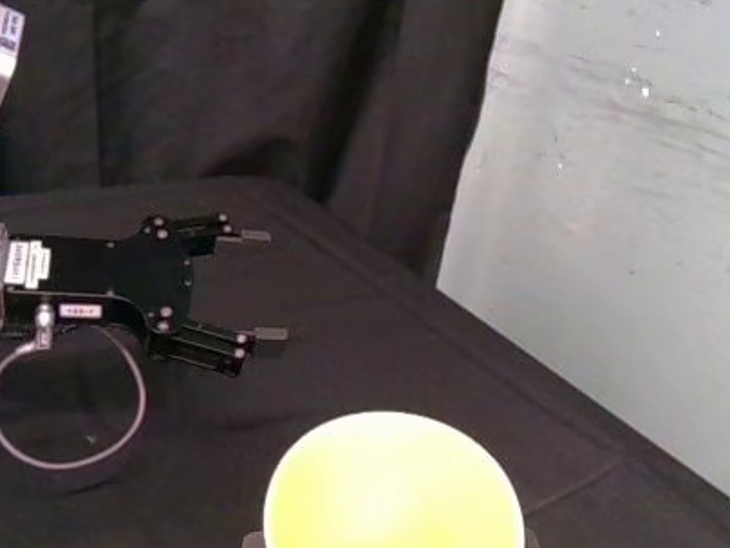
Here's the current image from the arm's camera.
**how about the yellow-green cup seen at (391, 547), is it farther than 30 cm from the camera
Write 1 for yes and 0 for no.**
0

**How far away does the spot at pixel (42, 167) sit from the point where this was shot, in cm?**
79.4 cm, roughly.

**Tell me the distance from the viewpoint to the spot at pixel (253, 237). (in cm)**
44.0 cm from the camera.

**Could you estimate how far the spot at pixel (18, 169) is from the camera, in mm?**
I'd say 781 mm.

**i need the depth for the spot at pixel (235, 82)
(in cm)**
Its depth is about 82.2 cm.

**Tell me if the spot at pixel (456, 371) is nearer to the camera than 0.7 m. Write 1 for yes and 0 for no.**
1

